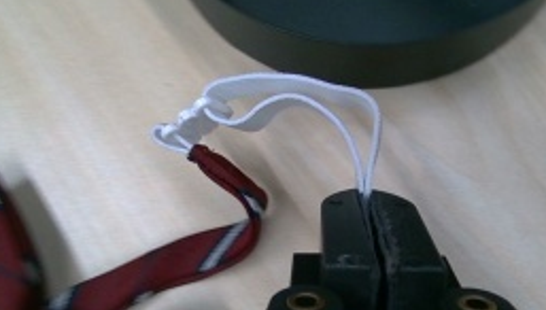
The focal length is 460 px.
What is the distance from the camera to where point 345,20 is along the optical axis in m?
0.165

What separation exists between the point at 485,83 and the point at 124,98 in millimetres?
125

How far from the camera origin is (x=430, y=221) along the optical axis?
0.468 ft

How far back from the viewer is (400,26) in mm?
162

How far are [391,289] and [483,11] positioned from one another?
4.94 inches

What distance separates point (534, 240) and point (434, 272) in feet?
0.286

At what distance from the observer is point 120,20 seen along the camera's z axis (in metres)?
0.178

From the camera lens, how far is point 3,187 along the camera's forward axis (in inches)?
5.98

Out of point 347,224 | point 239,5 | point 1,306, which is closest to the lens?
point 347,224

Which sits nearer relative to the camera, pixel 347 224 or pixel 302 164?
pixel 347 224

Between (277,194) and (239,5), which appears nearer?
(277,194)

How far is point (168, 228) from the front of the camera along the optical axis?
15.3 cm

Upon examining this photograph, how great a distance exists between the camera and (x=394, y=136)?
0.152 m

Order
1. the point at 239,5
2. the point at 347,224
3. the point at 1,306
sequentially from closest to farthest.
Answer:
the point at 347,224 → the point at 1,306 → the point at 239,5

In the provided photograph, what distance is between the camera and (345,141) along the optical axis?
15.4cm

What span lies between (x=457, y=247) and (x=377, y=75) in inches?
2.38

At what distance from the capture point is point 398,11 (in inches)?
6.44

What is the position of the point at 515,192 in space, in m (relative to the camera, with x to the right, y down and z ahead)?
(0.078, 0.012, 0.142)

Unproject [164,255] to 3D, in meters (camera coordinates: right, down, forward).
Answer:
(-0.033, 0.031, 0.145)

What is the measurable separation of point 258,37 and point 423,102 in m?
0.059

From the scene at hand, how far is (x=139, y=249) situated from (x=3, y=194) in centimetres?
4.4

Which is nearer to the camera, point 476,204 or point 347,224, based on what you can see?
point 347,224

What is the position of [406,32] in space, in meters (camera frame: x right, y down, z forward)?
(0.047, -0.042, 0.161)
